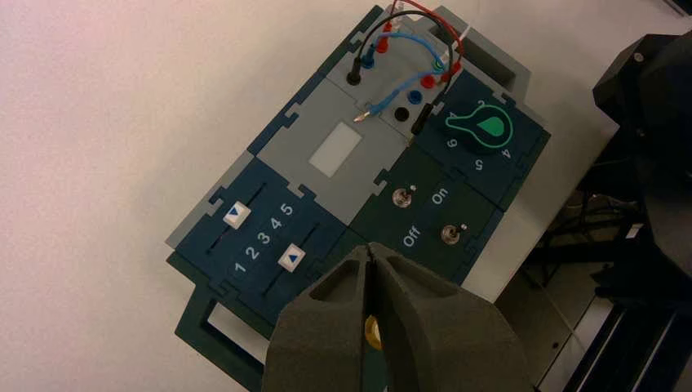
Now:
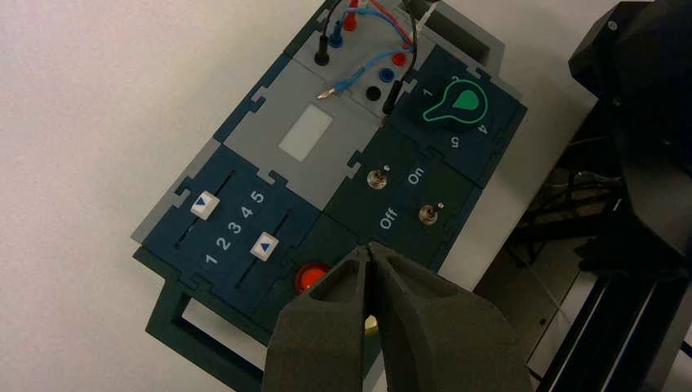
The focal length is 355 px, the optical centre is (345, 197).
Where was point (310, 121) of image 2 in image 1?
[340, 138]
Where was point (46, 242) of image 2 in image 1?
[80, 241]
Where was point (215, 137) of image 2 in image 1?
[249, 150]
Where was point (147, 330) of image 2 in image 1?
[176, 332]
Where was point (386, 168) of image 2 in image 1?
[412, 188]
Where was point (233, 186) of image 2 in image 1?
[264, 198]
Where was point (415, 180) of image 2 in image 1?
[439, 200]
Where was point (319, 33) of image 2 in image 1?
[353, 55]
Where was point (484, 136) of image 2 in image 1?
[507, 160]
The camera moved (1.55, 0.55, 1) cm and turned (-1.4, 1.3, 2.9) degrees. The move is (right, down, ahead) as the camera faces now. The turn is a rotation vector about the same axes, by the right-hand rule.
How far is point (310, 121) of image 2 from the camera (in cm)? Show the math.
In image 1: (340, 138)
Lens distortion: small
Corrected for the turn = (340, 138) rotated by (1.4, -1.3, -2.9) degrees = (329, 130)
Parallax in x = 329 - 310 = 19 px
Pixels from centre = 329 - 345 = -16 px
Depth = (focal length * move right - pixels from centre * move ahead) / parallax = (355 * 1.55 - (-16) * 1) / 19 = (550.25 - (-16)) / 19 = 566.25 / 19 = 29.8 cm
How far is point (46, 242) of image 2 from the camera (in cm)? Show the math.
In image 1: (80, 241)
Lens distortion: small
Corrected for the turn = (80, 241) rotated by (1.4, -1.3, -2.9) degrees = (71, 247)
Parallax in x = 71 - 46 = 25 px
Pixels from centre = 71 - 345 = -274 px
Depth = (focal length * move right - pixels from centre * move ahead) / parallax = (355 * 1.55 - (-274) * 1) / 25 = (550.25 - (-274)) / 25 = 824.25 / 25 = 33.0 cm
